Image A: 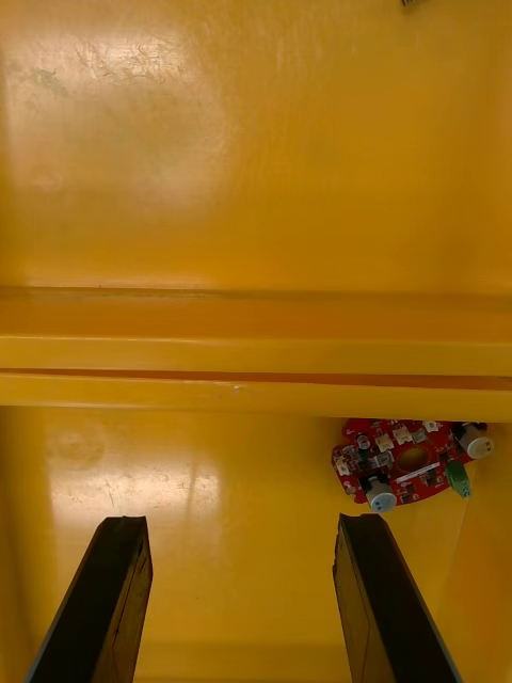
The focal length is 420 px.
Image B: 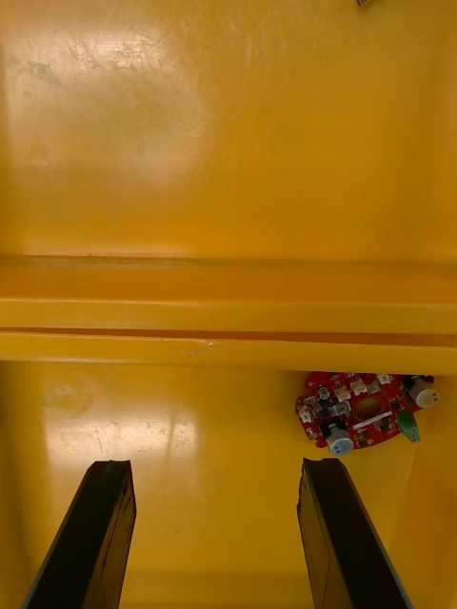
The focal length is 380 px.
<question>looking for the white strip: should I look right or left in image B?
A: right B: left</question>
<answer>A</answer>
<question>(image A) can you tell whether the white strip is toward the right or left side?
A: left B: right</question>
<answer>B</answer>
